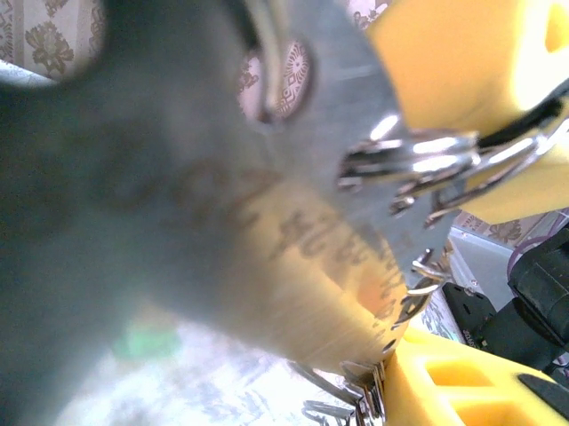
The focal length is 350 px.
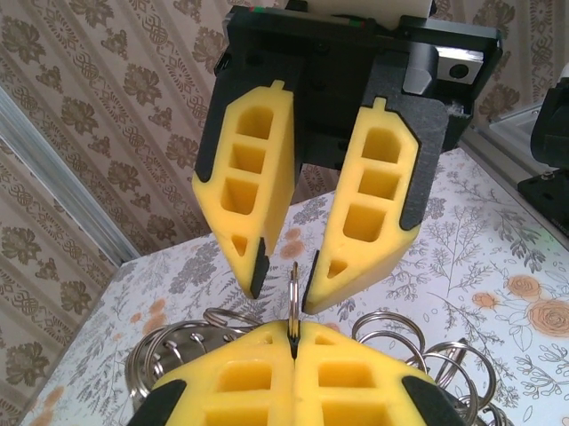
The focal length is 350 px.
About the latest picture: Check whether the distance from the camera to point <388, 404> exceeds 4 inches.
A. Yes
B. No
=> B
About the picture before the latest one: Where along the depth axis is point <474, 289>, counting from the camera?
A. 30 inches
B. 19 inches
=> B
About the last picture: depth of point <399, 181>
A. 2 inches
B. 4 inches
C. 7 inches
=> B
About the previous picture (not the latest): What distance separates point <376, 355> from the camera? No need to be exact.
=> 3 inches
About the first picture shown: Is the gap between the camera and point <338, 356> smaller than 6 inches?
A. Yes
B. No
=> A
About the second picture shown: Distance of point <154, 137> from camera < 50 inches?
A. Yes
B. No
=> A
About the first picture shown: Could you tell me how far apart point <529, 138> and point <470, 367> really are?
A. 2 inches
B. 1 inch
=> A
